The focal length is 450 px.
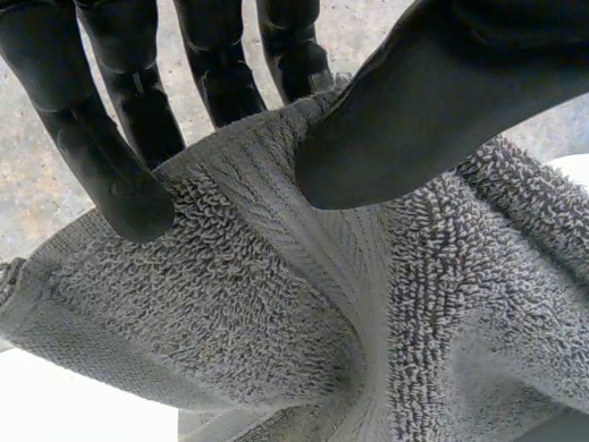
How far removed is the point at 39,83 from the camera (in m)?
0.10

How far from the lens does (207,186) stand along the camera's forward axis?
0.12m

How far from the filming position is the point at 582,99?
914 millimetres

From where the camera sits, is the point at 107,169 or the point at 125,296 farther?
the point at 125,296

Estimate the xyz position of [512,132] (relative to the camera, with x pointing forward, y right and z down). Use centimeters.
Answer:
(86.1, 40.7, -16.6)

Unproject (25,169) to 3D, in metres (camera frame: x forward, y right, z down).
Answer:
(0.548, -0.342, -0.066)

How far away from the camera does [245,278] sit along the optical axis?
13.3 centimetres

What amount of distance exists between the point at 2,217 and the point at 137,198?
0.56 metres

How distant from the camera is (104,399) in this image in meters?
0.41

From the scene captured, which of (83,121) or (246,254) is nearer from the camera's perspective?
(83,121)

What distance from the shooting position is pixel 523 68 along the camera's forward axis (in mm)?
66

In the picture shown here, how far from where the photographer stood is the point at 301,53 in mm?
146

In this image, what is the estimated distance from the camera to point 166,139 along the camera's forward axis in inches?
5.49

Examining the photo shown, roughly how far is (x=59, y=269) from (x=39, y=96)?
0.05 metres

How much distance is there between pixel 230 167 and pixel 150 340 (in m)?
0.06

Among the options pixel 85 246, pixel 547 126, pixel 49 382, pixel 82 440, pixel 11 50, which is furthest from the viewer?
pixel 547 126

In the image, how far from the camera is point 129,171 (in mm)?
103

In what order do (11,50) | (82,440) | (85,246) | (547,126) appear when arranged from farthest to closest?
(547,126), (82,440), (85,246), (11,50)

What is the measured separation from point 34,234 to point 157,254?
1.749 feet

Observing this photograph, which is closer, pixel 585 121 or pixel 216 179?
pixel 216 179

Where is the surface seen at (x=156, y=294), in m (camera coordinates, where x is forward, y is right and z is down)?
(0.129, -0.041, 0.022)

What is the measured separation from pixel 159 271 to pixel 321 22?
25.18 inches
